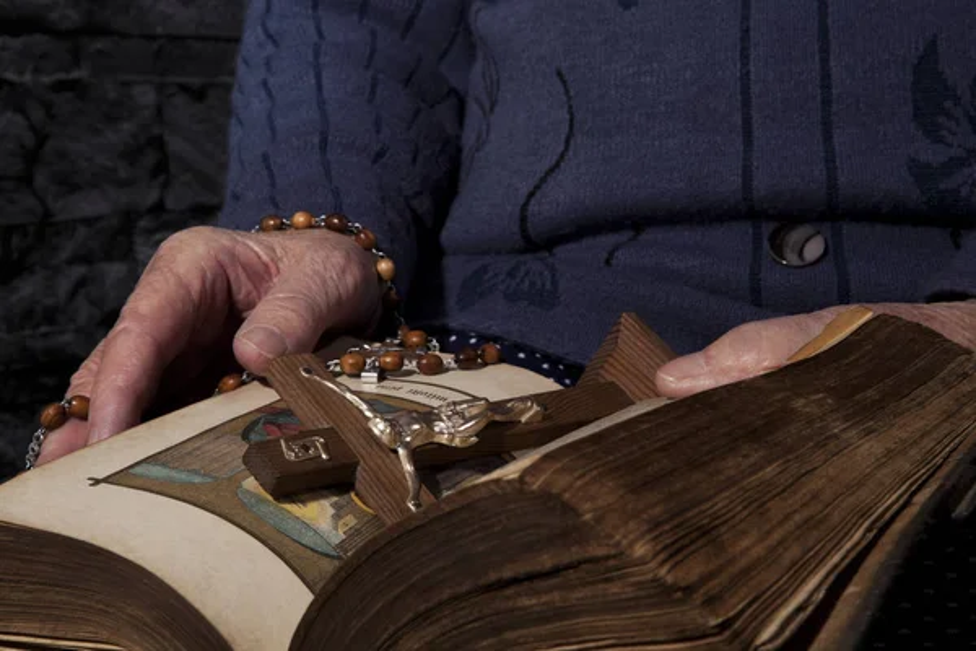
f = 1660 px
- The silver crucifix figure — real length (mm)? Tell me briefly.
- around 88 mm
